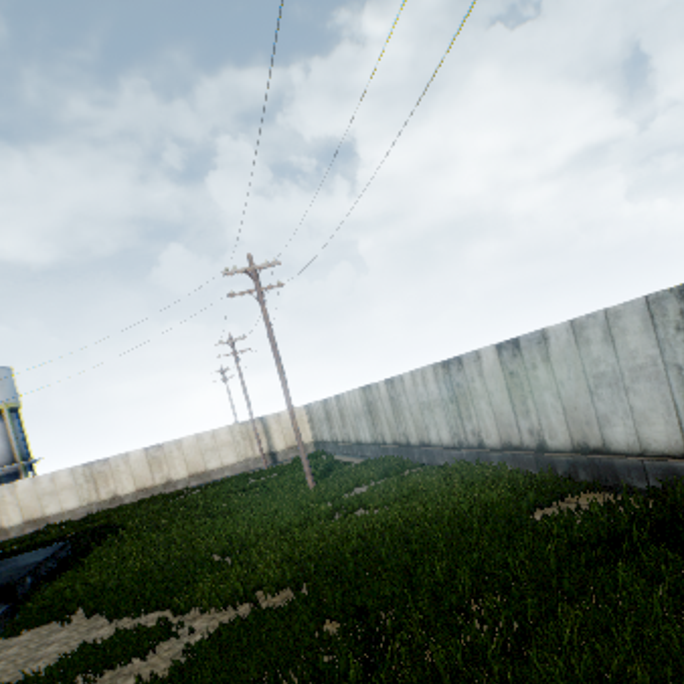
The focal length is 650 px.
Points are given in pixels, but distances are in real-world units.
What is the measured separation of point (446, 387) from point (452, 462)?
2.83m

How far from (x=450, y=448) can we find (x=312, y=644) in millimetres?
13493

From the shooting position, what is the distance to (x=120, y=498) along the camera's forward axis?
4624cm

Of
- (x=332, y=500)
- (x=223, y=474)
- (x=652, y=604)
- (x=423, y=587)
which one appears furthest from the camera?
(x=223, y=474)

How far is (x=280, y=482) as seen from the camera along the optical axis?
31.0m

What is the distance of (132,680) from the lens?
10050 mm

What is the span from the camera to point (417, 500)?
16.9 m

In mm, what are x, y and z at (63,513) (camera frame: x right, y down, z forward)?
(-19020, 12024, 45429)

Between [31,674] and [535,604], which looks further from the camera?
[31,674]

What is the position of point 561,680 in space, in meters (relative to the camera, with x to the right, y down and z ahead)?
(2.09, 3.24, 5.77)

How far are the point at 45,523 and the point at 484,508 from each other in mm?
39933

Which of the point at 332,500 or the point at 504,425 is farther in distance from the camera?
the point at 332,500

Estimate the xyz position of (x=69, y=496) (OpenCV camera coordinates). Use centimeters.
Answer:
(-1868, 1096, 4568)

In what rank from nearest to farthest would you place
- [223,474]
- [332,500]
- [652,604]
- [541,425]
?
1. [652,604]
2. [541,425]
3. [332,500]
4. [223,474]

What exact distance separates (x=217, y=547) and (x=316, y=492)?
20.8 ft

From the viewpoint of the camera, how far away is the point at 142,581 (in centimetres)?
1616

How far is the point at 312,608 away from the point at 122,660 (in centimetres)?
355

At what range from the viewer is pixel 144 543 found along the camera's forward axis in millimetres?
22734

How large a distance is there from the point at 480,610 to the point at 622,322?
6.29 metres

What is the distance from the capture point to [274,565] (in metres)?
14.1

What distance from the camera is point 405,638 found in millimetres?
7514

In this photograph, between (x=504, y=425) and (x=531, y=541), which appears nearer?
(x=531, y=541)

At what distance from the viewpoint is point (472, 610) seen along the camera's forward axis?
8534 millimetres
